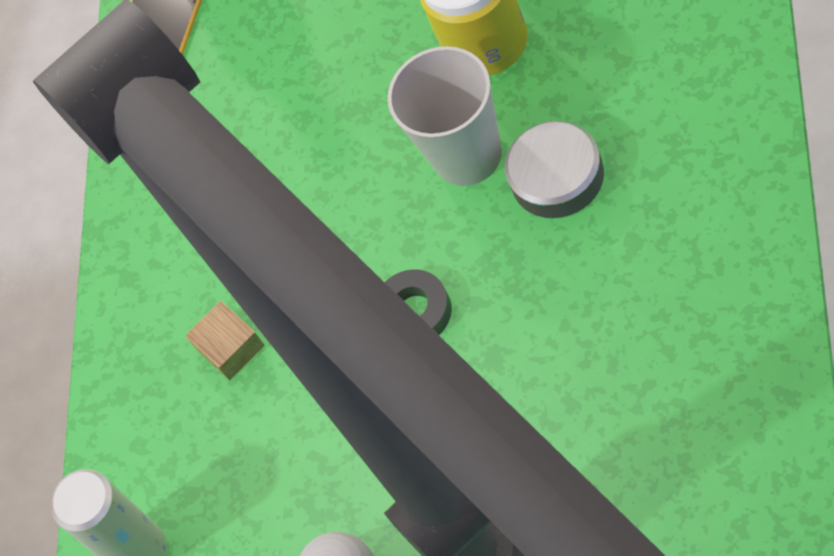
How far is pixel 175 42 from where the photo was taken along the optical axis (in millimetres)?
1951

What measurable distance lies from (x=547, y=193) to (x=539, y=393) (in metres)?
0.179

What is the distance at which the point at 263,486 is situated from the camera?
1.721m

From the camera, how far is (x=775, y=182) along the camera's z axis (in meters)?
1.729

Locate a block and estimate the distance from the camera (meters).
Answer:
[225,340], 1.762 meters

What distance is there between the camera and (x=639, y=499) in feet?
5.352

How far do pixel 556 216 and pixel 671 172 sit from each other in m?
0.109

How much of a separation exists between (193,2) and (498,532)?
0.662 meters

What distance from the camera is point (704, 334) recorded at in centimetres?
168.2

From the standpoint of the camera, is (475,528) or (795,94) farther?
(795,94)

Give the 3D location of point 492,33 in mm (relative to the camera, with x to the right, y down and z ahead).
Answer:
(68, -220, 1791)

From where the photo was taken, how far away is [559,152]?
5.760ft

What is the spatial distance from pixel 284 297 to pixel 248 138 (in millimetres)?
892

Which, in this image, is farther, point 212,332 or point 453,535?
point 212,332

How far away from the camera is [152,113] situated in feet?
3.447

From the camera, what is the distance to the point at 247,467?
5.687 feet

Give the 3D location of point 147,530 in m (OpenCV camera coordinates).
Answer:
(-0.227, 0.212, 1.673)

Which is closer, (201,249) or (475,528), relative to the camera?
(201,249)
